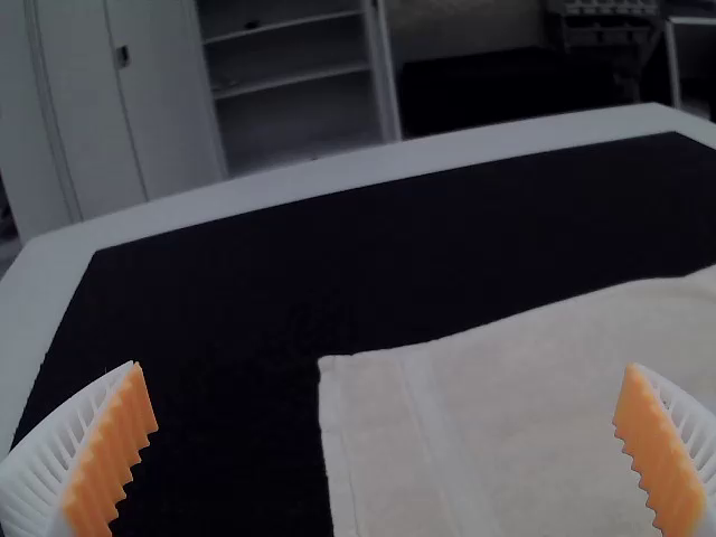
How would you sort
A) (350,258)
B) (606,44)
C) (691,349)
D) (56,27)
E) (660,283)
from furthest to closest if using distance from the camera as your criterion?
(606,44)
(56,27)
(350,258)
(660,283)
(691,349)

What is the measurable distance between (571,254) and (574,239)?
0.036 m

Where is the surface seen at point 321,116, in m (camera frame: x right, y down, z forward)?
(-0.433, -1.022, 3.754)

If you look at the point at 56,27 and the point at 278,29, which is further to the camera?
the point at 278,29

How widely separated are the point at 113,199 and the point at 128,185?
0.444 feet

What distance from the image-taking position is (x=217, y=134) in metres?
3.250

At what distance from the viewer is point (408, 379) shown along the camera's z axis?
458 mm

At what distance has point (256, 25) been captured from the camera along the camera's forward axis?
3.335 meters

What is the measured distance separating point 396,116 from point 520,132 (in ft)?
7.055

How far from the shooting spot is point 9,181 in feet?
8.889

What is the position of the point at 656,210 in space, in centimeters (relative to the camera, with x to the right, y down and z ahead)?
(31.9, -8.2, 67.5)

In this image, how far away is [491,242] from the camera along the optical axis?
0.654m

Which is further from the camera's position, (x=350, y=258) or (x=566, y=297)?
(x=350, y=258)

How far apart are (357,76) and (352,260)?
3.260 m

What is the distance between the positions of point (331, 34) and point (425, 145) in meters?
2.793

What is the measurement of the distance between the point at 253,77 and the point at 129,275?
3.149 meters

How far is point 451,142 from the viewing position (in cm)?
108.1

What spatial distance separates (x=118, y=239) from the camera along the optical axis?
0.878 metres

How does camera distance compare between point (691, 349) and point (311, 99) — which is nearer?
point (691, 349)

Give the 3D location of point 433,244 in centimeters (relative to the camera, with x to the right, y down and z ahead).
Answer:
(4.7, -3.8, 67.1)

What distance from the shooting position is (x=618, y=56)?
11.554ft

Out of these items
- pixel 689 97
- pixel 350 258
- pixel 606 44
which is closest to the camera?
pixel 350 258

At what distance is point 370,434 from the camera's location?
1.340 ft
